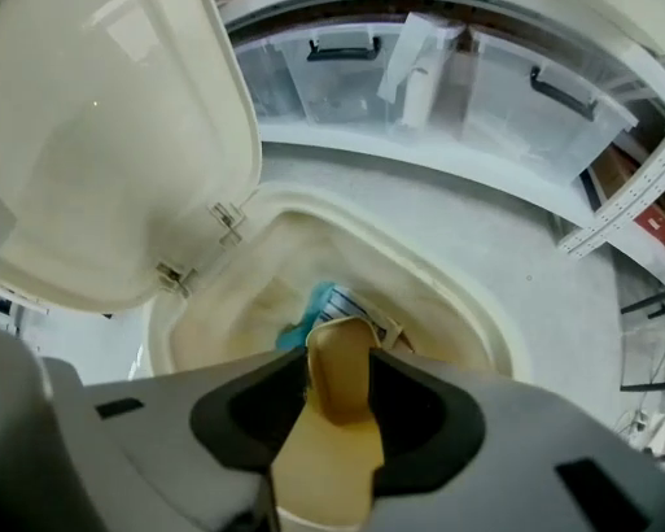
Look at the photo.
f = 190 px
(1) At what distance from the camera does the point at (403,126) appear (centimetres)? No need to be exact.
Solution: ~41 centimetres
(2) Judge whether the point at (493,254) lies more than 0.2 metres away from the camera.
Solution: Yes
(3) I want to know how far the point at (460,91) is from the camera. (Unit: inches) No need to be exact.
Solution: ~12 inches
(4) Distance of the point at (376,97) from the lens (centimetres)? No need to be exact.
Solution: ~38 centimetres
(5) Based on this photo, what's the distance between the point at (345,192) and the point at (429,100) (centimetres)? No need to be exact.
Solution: ~40 centimetres
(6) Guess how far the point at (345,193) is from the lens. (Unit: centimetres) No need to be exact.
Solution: ~66 centimetres
